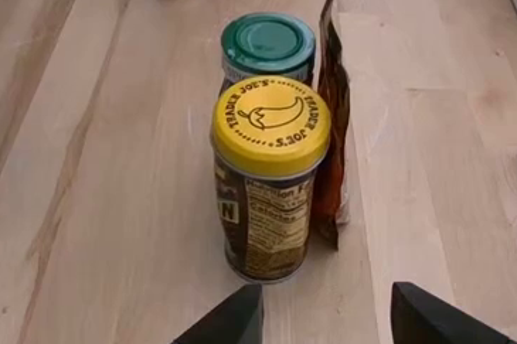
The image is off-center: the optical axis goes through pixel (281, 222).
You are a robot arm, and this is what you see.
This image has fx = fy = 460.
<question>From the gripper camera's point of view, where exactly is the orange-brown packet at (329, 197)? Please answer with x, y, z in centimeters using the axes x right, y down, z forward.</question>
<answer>[2.3, -1.2, 22.2]</answer>
